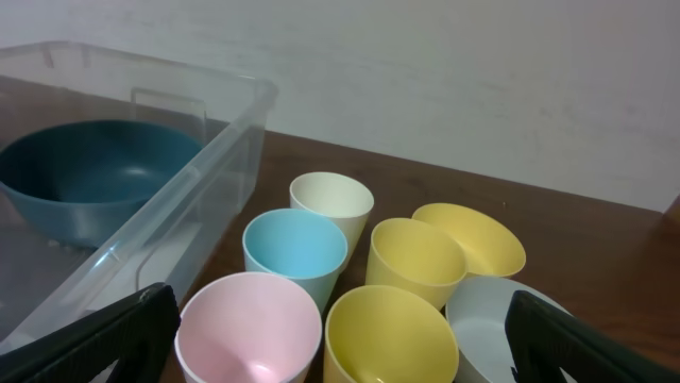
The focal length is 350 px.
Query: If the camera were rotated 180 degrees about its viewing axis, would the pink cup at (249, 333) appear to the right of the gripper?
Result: Yes.
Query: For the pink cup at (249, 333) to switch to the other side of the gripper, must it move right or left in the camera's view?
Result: Right.
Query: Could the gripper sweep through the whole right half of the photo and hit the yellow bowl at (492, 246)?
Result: Yes.
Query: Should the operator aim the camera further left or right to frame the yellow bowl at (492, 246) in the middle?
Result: Right.
